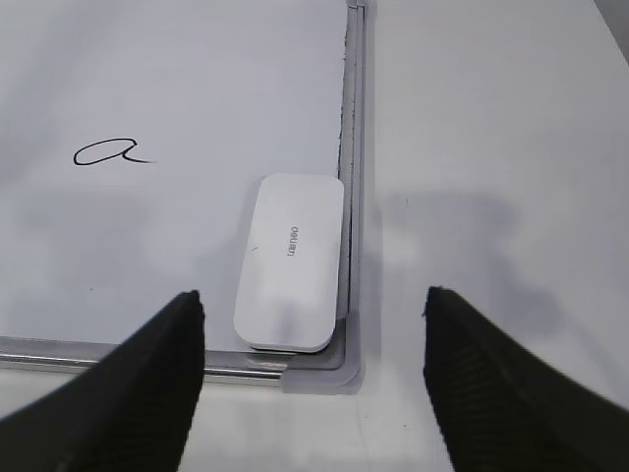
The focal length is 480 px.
Which one is more distant from the lens: the surface at (x=133, y=343) or the eraser near (x=292, y=260)? eraser near (x=292, y=260)
How far away from the viewer does the surface at (x=146, y=161) sit, in millimetres? Just the number. 409
Can you see whether the surface at (x=194, y=31) or the surface at (x=79, y=435) is farther from the camera? surface at (x=194, y=31)
I want to know how far the surface at (x=501, y=20) is from the camera. (in millimetres) Just the number. 524
How far is the eraser near (x=292, y=260) to the surface at (x=521, y=282), in millimetres? Just the number. 164
